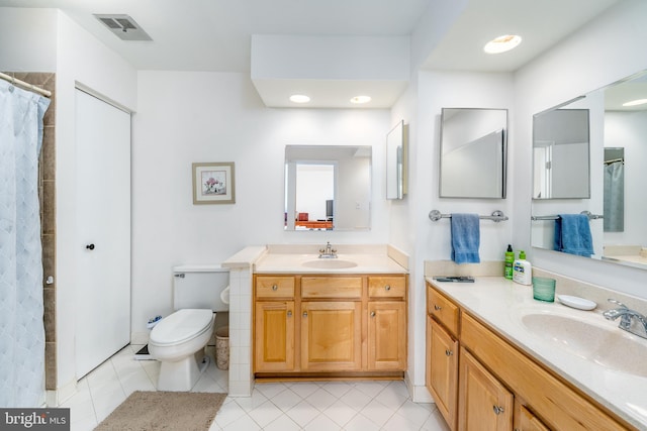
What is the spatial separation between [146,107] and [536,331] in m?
3.25

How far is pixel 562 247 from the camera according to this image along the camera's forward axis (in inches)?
56.2

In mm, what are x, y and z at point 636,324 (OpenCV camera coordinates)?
(1159, 404, 988)

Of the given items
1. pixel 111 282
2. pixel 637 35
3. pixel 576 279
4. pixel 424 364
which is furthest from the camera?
pixel 111 282

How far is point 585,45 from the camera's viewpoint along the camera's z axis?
131 cm

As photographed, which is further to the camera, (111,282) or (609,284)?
(111,282)

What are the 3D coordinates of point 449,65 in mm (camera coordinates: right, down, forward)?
(800, -958, 1695)

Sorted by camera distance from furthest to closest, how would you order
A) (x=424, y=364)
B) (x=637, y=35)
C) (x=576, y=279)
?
(x=424, y=364)
(x=576, y=279)
(x=637, y=35)

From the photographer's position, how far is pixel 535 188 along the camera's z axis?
5.26ft

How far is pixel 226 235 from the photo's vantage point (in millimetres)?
2502

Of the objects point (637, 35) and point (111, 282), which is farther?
point (111, 282)

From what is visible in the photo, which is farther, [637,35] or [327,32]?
[327,32]

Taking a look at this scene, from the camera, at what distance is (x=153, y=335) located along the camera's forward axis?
5.96ft

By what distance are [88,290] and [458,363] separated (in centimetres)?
254

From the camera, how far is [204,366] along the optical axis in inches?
84.6

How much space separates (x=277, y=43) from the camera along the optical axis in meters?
1.89

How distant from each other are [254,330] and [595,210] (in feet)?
6.77

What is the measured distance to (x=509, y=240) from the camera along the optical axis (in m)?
1.80

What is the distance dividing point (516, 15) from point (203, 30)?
6.26 feet

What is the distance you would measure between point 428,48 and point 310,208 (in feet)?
4.93

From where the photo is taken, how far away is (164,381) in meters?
1.89

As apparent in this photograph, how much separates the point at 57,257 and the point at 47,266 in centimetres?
7

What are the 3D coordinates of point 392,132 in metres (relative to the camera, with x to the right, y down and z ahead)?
(0.58, -0.70, 2.25)
